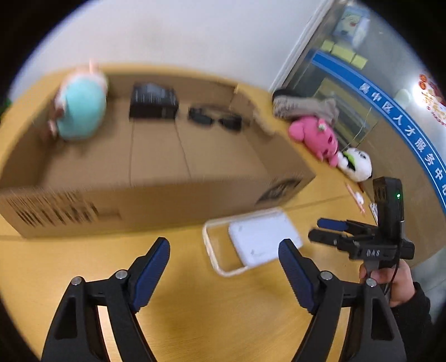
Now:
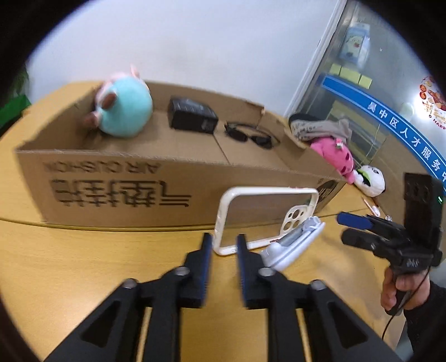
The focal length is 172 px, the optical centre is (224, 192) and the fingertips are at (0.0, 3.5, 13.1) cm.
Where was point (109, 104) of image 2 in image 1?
[61, 116]
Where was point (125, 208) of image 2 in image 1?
[75, 225]
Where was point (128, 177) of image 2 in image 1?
[65, 205]
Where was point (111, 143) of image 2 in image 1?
[71, 148]
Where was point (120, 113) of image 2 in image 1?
[72, 121]
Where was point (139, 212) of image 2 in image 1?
[87, 226]
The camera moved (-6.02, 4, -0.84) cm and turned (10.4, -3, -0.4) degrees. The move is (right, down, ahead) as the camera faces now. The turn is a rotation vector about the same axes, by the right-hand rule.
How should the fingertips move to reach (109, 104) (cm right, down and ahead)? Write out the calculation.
Match in image 1: (61, 116)
Lens distortion: too large to triangulate
Depth ≈ 15.8 cm
Right of the camera ≈ -14.3 cm
Down from the camera ≈ -11.0 cm
From the fingertips = (right, down, depth) − fingertips = (-14.3, -11.0, 15.8) − (0.0, 3.5, 13.1) = (-14.3, -14.5, 2.7) cm
Between the fingers? no
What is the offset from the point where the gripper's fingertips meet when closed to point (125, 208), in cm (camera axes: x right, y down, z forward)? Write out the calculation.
Match in image 1: (75, 225)
Lens distortion: too large to triangulate
Depth ≈ 13.0 cm
Right of the camera ≈ -8.5 cm
Down from the camera ≈ 1.4 cm
From the fingertips = (right, down, depth) − fingertips = (-8.5, 1.4, 13.0) − (0.0, 3.5, 13.1) = (-8.5, -2.1, -0.1) cm
Between the fingers? no
